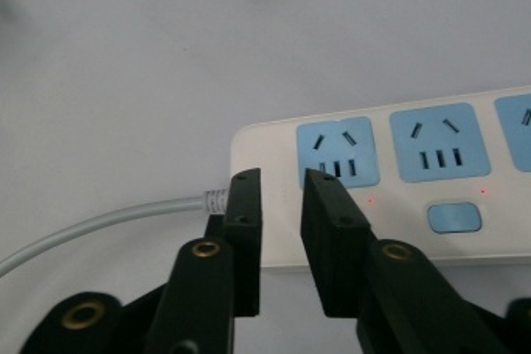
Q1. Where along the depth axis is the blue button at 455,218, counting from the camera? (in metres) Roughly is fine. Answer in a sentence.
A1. From the lens, the blue button at 455,218 is about 0.13 m away.

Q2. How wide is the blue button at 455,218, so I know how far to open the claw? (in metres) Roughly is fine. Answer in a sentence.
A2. Edge to edge, the blue button at 455,218 spans 0.01 m.

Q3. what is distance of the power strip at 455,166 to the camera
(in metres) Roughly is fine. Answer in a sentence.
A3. The camera sees the power strip at 455,166 at a depth of 0.14 m.

